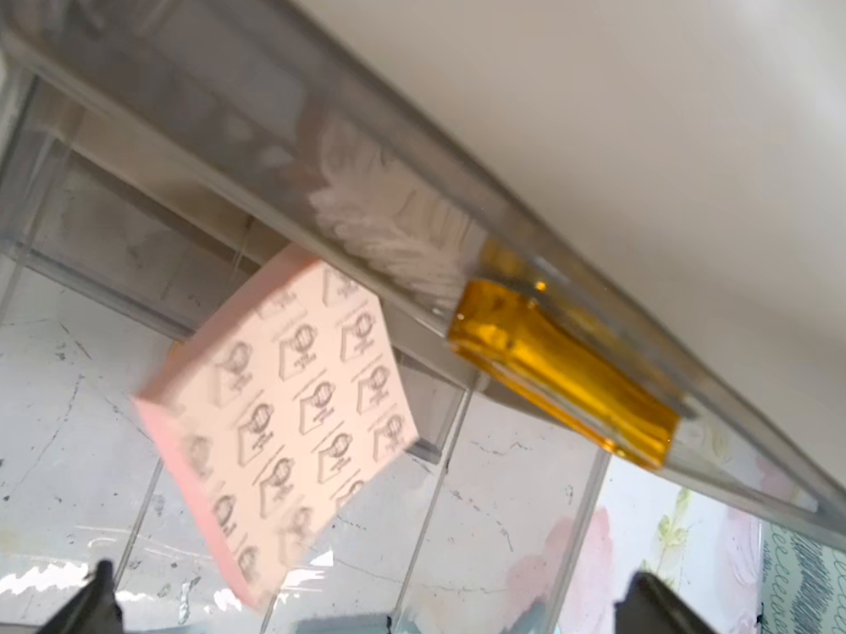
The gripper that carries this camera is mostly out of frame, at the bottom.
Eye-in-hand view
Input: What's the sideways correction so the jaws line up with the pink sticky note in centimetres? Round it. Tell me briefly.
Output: From here, 3 centimetres left.
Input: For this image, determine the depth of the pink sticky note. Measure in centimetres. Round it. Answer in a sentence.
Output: The depth is 16 centimetres.
